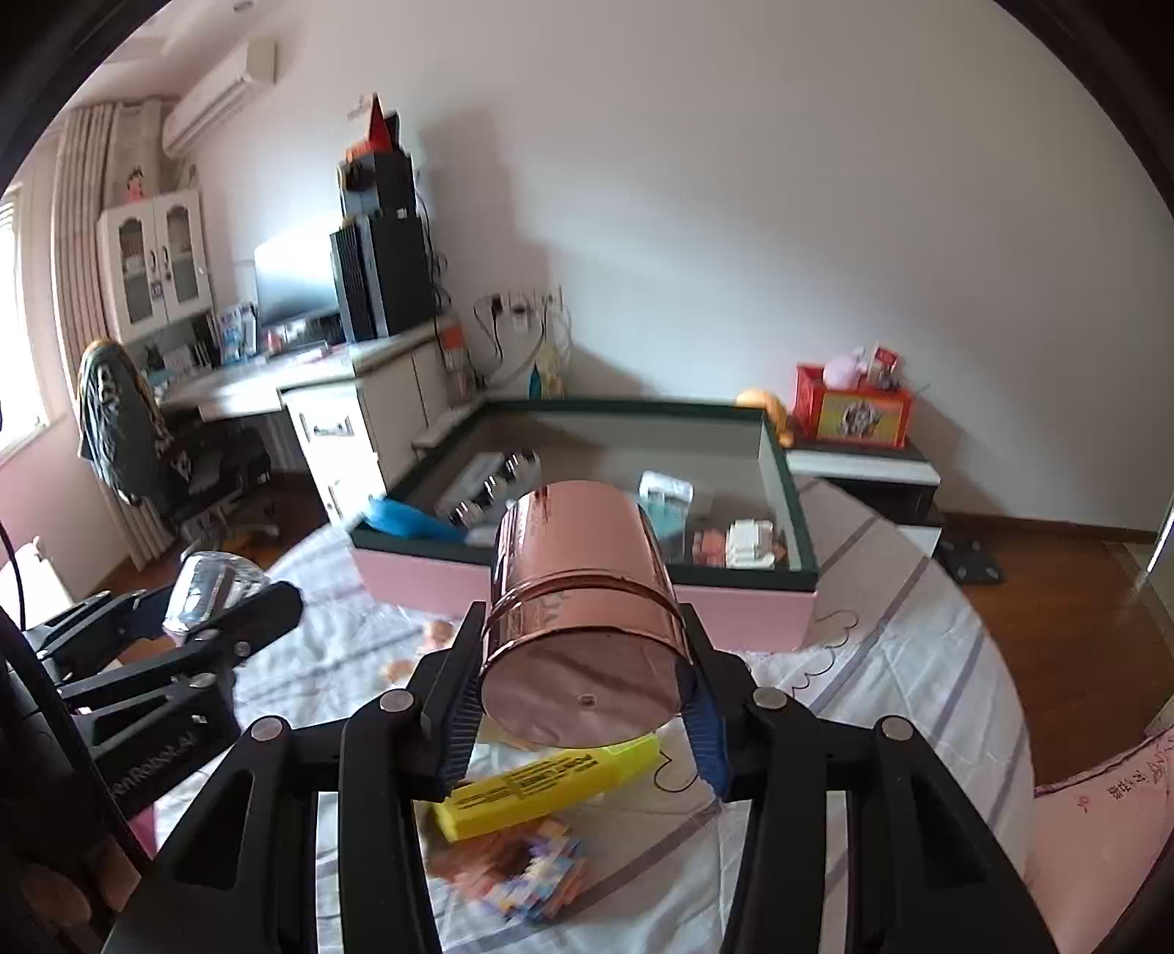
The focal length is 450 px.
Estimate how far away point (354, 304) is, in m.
1.087
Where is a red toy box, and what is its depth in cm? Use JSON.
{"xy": [852, 411], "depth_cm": 105.9}
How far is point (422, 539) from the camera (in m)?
0.258
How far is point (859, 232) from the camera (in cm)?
95.9
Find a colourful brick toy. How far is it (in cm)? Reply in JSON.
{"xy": [529, 874], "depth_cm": 12.7}
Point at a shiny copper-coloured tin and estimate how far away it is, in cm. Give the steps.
Location: (580, 580)
Edge pixels: (490, 607), (681, 622)
Apparent size = sqrt((681 - 490)^2 + (622 - 607)^2) = 192 px
True size: about 4.1 cm
Distance = focal length * true size / apparent size = 450 * 4.1 / 192 = 9.6 cm
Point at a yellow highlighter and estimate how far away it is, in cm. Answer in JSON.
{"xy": [551, 782], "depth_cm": 15.5}
